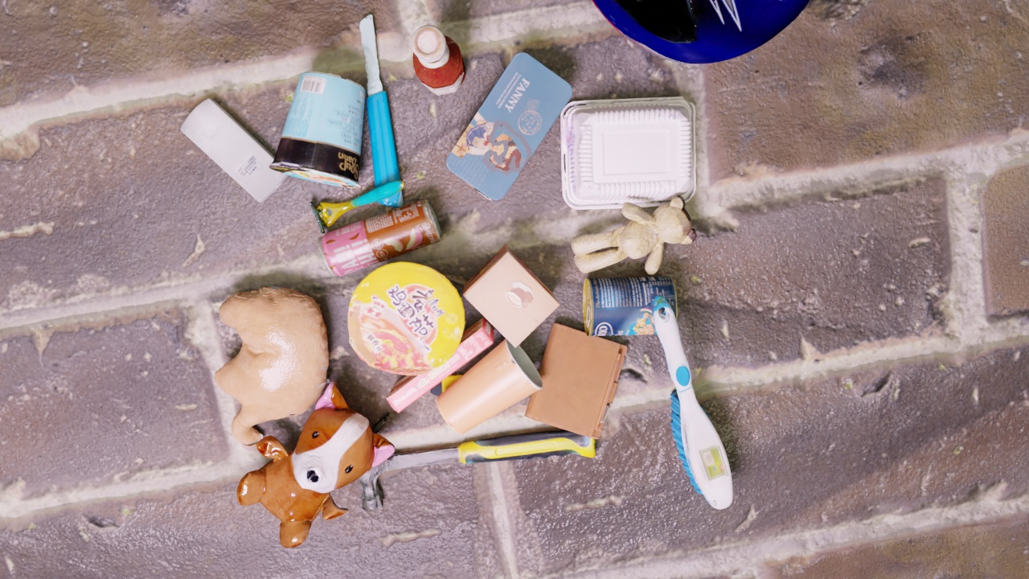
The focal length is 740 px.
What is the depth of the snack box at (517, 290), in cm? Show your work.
Opposite edges: (482, 268), (539, 325)
Real size: about 10.1 cm
Apparent size = sqrt((539 - 482)^2 + (325 - 268)^2) = 81 px
Distance = focal length * real size / apparent size = 740 * 10.1 / 81 = 92.3 cm
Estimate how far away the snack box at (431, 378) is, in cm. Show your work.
Opposite edges: (389, 404), (493, 327)
Real size: about 16.6 cm
Apparent size = sqrt((493 - 389)^2 + (404 - 327)^2) = 129 px
Distance = focal length * real size / apparent size = 740 * 16.6 / 129 = 95.2 cm
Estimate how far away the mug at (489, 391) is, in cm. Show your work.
Opposite edges: (447, 424), (530, 358)
Real size: about 13.5 cm
Apparent size = sqrt((530 - 447)^2 + (424 - 358)^2) = 106 px
Distance = focal length * real size / apparent size = 740 * 13.5 / 106 = 94.2 cm
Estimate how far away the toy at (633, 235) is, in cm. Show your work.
Opposite edges: (572, 248), (695, 231)
Real size: about 15.8 cm
Apparent size = sqrt((695 - 572)^2 + (248 - 231)^2) = 124 px
Distance = focal length * real size / apparent size = 740 * 15.8 / 124 = 94.3 cm
